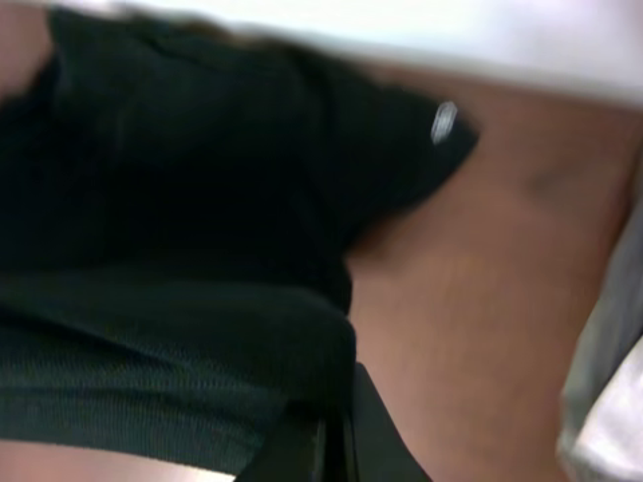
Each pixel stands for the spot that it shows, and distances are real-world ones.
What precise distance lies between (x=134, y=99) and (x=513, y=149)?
0.358 metres

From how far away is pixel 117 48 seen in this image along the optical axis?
0.450 metres

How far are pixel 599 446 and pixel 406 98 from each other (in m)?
0.295

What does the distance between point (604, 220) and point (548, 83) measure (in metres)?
0.124

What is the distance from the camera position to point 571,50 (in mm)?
310

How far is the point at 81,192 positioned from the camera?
1.313 ft

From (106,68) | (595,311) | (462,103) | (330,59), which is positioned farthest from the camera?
(106,68)

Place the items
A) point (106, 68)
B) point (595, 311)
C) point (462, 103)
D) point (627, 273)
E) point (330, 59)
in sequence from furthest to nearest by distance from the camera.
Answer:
point (106, 68) > point (330, 59) > point (462, 103) > point (595, 311) > point (627, 273)

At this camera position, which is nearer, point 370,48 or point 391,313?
point 391,313

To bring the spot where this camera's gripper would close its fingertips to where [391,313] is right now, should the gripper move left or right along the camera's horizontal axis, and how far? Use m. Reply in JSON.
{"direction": "right", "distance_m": 0.055}

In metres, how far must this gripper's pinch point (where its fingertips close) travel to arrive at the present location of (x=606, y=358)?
0.265

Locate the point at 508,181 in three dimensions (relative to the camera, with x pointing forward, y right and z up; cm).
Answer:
(35.3, 15.5, 4.9)

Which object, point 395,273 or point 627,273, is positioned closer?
point 627,273

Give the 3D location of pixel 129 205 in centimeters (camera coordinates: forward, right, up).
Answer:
(38.6, -16.8, 3.1)

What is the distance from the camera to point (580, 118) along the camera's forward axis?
0.348m

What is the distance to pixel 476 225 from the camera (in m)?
0.352

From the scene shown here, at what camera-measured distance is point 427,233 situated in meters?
0.360

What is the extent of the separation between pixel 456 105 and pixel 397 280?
161 mm

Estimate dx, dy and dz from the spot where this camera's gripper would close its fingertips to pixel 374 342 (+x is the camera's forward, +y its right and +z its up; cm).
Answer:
(25.8, 4.0, -4.8)

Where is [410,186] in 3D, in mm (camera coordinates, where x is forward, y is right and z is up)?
(367, 76, 46)

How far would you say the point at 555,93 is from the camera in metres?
0.356

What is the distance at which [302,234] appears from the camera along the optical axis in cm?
35.2

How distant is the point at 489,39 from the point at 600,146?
12.5cm

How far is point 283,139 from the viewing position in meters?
0.391

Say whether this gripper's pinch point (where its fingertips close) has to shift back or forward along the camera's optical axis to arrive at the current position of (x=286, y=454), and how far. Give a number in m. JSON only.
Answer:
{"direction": "back", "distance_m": 0.036}

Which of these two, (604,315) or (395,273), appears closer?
(604,315)

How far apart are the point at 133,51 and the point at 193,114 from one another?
0.106m
